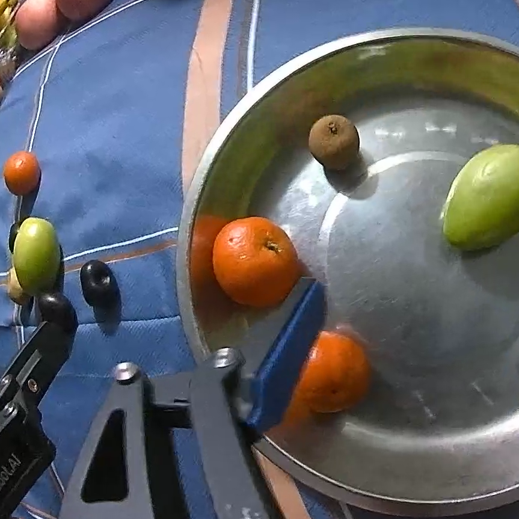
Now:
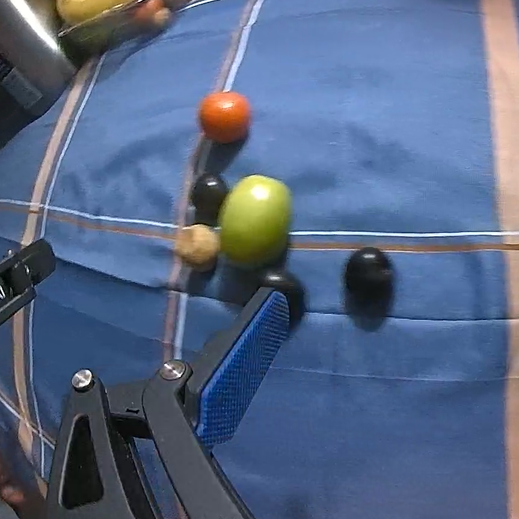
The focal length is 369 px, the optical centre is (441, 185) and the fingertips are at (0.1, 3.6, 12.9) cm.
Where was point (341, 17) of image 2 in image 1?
[102, 52]
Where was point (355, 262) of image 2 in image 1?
[83, 277]
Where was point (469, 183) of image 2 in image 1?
[164, 182]
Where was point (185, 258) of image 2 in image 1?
[12, 298]
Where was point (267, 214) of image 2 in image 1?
[35, 249]
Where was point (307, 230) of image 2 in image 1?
[70, 255]
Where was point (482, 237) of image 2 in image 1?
[172, 234]
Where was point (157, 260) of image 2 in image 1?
[7, 304]
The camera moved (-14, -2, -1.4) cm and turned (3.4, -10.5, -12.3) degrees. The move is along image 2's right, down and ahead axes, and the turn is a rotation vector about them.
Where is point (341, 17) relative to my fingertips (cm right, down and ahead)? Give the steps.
In image 1: (102, 52)
Lens distortion: too large to triangulate
Depth ≈ 26.2 cm
Right of the camera ≈ -7.8 cm
Down from the camera ≈ -13.3 cm
From the fingertips = (right, down, depth) − fingertips = (-7.8, -13.3, 26.2) − (0.1, 3.6, 12.9) = (-7.9, -16.9, 13.3) cm
Is that point where the fingertips would close? no
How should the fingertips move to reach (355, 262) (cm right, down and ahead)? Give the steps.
In image 1: (83, 277)
Lens distortion: too large to triangulate
Depth ≈ 17.5 cm
Right of the camera ≈ -4.2 cm
Down from the camera ≈ 3.8 cm
From the fingertips = (right, down, depth) − fingertips = (-4.2, 3.8, 17.5) − (0.1, 3.6, 12.9) = (-4.3, 0.2, 4.6) cm
Is that point where the fingertips would close? no
